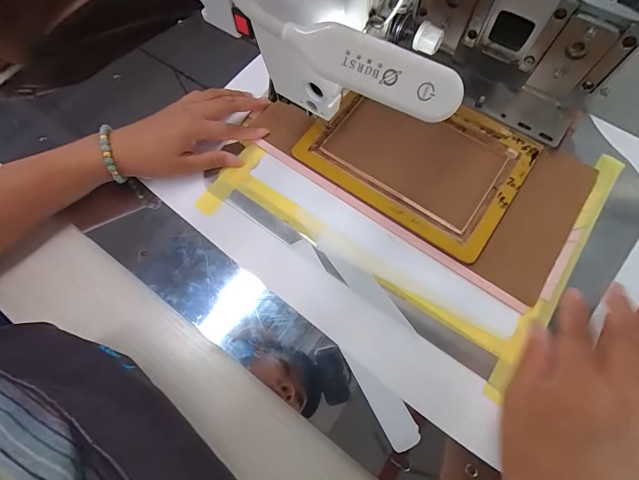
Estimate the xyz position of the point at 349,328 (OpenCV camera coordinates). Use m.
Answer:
(0.029, 0.087, 0.323)

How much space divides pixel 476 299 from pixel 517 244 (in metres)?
0.077

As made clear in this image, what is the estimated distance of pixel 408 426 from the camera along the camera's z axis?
288mm

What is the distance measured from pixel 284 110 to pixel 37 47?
0.413 m

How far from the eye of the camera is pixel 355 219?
352 millimetres

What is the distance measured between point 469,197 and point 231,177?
26.3 centimetres

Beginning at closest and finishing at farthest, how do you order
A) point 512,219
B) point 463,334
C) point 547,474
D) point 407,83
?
point 407,83 → point 547,474 → point 463,334 → point 512,219

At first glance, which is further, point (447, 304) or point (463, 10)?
point (463, 10)

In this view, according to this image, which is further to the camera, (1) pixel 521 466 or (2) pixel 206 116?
(2) pixel 206 116

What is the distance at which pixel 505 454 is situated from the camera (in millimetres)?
227

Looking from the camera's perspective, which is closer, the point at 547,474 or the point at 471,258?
the point at 547,474

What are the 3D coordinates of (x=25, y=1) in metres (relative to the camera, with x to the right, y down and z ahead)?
(-0.383, -0.310, 0.430)

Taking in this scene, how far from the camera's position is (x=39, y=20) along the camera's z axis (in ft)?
1.494

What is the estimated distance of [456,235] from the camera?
1.111 feet

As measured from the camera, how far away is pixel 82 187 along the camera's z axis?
1.149ft

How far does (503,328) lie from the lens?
0.306 meters

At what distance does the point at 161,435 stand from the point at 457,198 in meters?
0.338

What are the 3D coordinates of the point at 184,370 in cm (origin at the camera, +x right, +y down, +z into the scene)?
(-13.5, 13.0, 33.0)

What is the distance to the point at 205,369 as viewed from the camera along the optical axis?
1.071ft

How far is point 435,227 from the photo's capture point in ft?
1.123

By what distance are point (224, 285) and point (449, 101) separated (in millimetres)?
255

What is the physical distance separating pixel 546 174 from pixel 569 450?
27.3 centimetres

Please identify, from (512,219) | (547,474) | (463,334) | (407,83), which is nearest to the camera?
(407,83)
